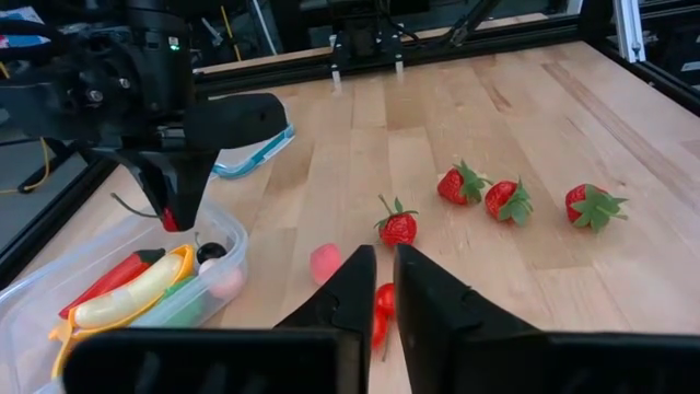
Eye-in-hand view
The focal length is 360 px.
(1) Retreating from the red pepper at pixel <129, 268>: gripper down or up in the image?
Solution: up
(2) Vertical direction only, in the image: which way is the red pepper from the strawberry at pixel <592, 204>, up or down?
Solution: down
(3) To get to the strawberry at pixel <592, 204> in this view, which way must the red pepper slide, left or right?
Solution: right
